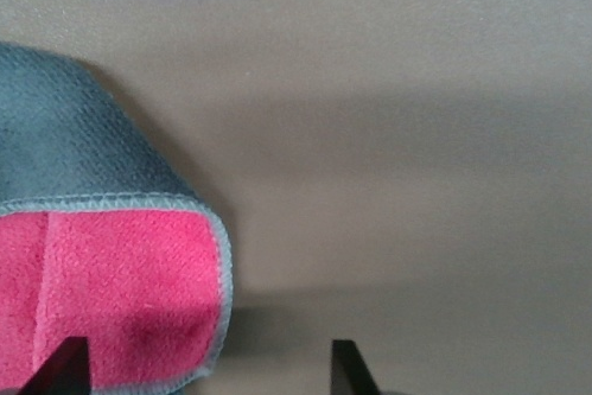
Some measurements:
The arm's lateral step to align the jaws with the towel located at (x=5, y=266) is 8.1 cm left.
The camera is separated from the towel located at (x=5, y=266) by 17.5 cm.
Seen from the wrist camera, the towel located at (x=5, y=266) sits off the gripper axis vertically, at 2.7 cm up.
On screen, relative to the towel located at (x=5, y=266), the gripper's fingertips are lower.
